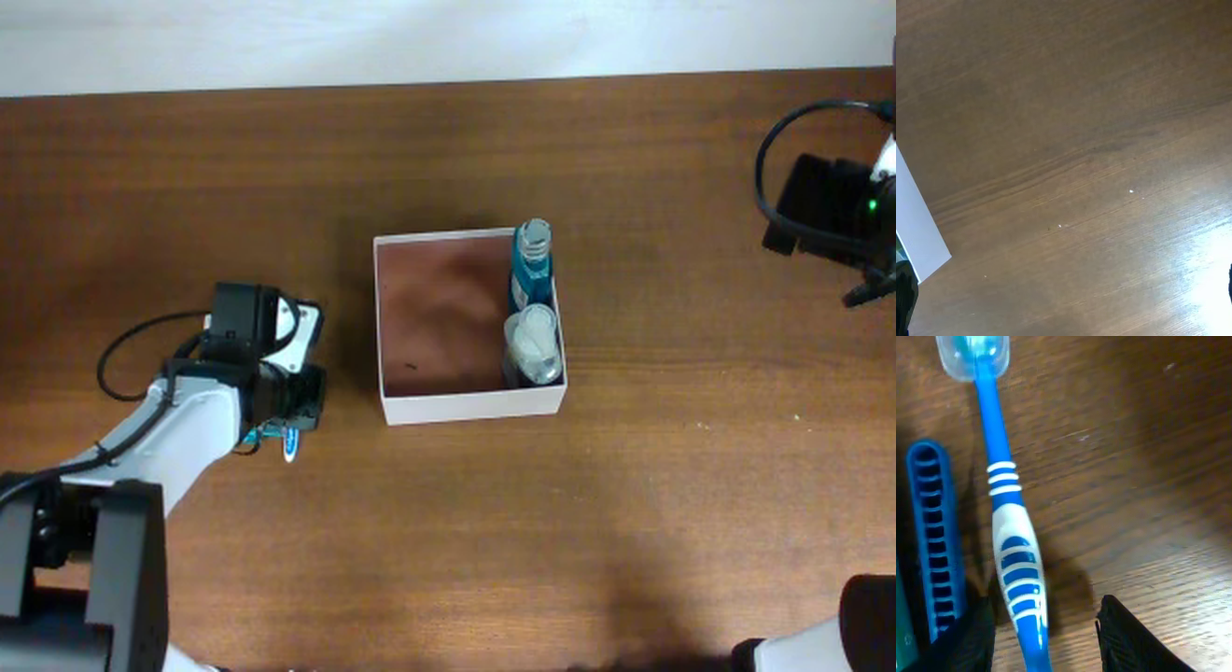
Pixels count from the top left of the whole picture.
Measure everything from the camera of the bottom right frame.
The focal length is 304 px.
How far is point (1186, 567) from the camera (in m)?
0.10
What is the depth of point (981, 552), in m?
0.10
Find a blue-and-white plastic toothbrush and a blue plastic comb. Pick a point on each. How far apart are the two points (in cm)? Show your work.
Blue-and-white plastic toothbrush: at (1006, 513), depth ≈ 8.6 cm
Blue plastic comb: at (932, 546), depth ≈ 9.0 cm
Offset across the image ≈ 2.5 cm
Depth offset = 9.0 − 8.6 = 0.4 cm
Straight-line distance = √(offset across the image² + depth offset²) = √(2.5² + 0.4²) = 2.5 cm
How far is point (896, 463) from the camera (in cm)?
9.6
